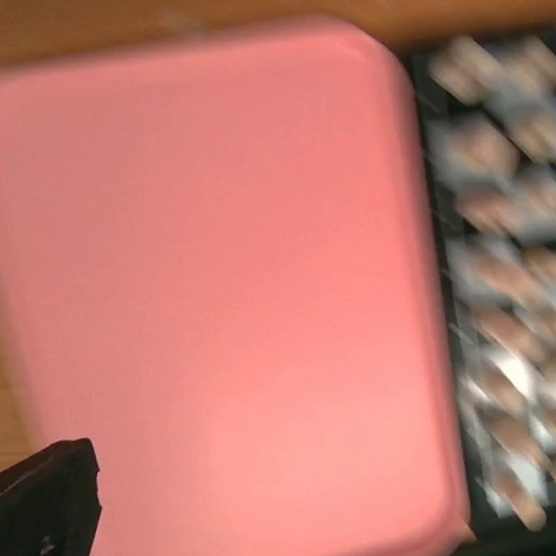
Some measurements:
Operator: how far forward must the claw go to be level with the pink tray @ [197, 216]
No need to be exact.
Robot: 20cm
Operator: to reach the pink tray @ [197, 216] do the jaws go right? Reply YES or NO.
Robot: NO
